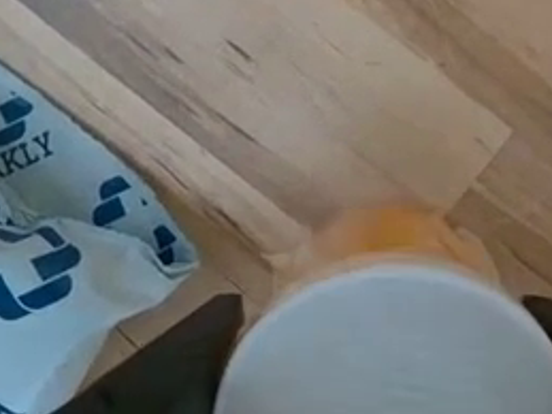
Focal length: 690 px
Input: Is it more than 10 centimetres from the camera to the spot at (x=188, y=169)?
Output: Yes
Input: The spot at (x=538, y=387) or the spot at (x=73, y=235), farther from camera?
Output: spot at (x=73, y=235)
Input: Checking: how far is the spot at (x=73, y=235) from the spot at (x=420, y=261)? Give it in centimetres. Just the number.
Output: 7.6
